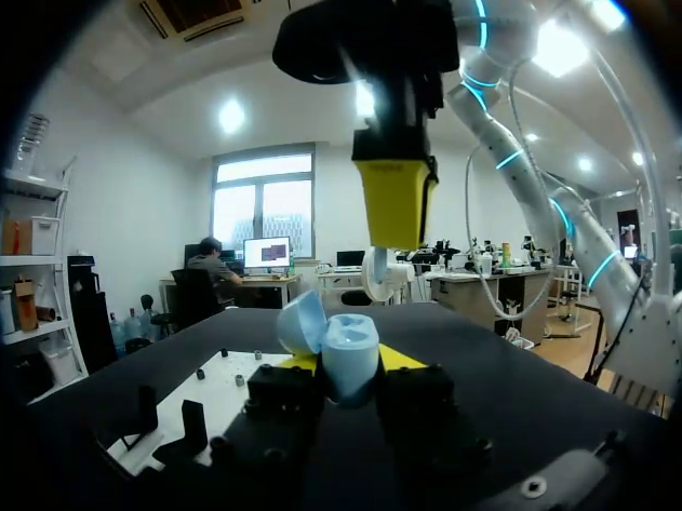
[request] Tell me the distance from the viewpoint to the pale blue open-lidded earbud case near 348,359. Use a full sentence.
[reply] The distance from the camera to the pale blue open-lidded earbud case near 348,359 is 0.08 metres.
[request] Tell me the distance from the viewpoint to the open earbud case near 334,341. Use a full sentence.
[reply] The distance from the camera to the open earbud case near 334,341 is 0.09 metres.
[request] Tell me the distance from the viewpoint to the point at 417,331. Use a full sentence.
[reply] The distance from the camera to the point at 417,331 is 0.43 metres.
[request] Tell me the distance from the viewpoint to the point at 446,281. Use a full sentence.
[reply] The distance from the camera to the point at 446,281 is 1.42 metres.
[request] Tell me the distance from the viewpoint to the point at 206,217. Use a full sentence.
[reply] The distance from the camera to the point at 206,217 is 2.90 metres.
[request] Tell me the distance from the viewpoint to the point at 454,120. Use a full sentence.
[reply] The distance from the camera to the point at 454,120 is 2.12 metres.
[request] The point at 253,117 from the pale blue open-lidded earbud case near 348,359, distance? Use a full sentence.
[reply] Measured point to point, the point at 253,117 and the pale blue open-lidded earbud case near 348,359 are 2.71 metres apart.
